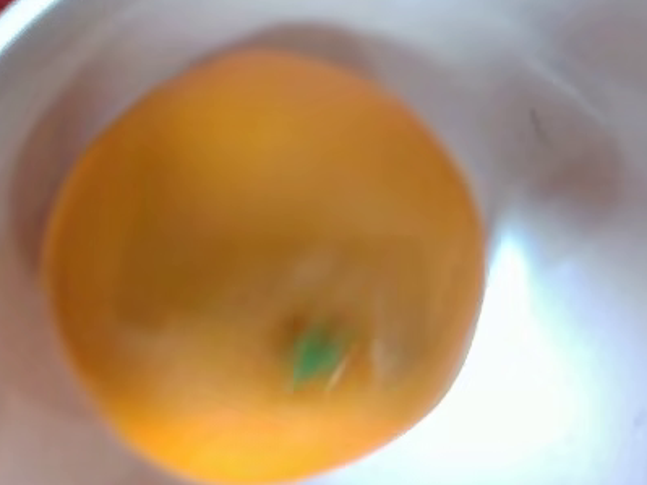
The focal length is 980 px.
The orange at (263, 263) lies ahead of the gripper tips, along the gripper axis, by 3.7 centimeters.
